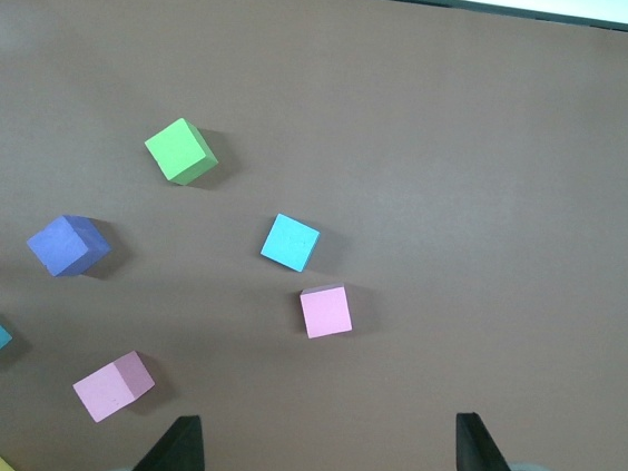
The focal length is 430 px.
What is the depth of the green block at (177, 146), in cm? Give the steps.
Real span ≈ 7.2 cm
Opposite edges: (165, 128), (197, 176)
Span in the image = √((197 - 165)² + (176 - 128)²) = 58 px
Distance from the camera = focal length · real span / span in the image = 430 · 7.2 / 58 = 53.4 cm
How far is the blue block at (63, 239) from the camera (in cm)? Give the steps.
Real span ≈ 7.6 cm
Opposite edges: (51, 223), (87, 269)
Span in the image = √((87 - 51)² + (269 - 223)²) = 58 px
Distance from the camera = focal length · real span / span in the image = 430 · 7.6 / 58 = 56.3 cm
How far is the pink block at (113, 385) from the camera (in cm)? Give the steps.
Real span ≈ 5.6 cm
Opposite edges: (103, 368), (125, 404)
Span in the image = √((125 - 103)² + (404 - 368)²) = 42 px
Distance from the camera = focal length · real span / span in the image = 430 · 5.6 / 42 = 57.3 cm
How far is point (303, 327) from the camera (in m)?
0.634
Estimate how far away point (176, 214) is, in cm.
62.1
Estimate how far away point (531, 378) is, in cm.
64.7
